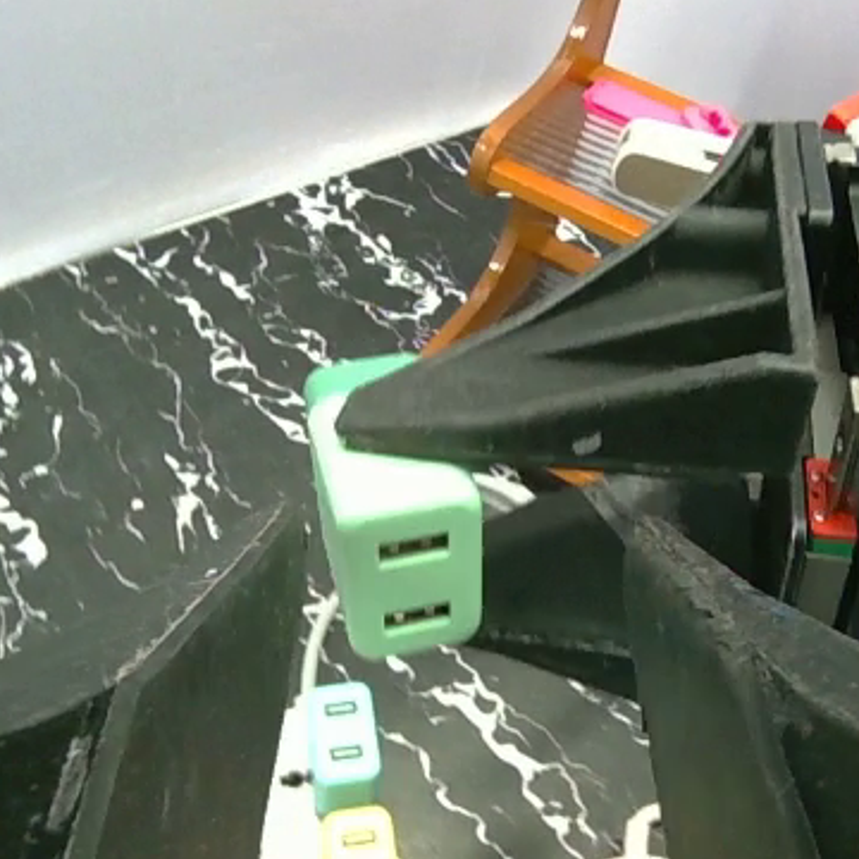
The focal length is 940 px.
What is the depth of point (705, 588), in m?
0.110
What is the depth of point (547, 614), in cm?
19.0
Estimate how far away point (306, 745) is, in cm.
40.0
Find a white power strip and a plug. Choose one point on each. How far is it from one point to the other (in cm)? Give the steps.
White power strip: at (285, 857), depth: about 37.1 cm
Plug: at (342, 726), depth: about 36.2 cm
Offset in the image plane: about 6.1 cm
Depth offset = 37.1 - 36.2 = 0.9 cm
Total distance = sqrt(offset in the image plane^2 + depth offset^2) = sqrt(6.1^2 + 0.9^2) = 6.2 cm
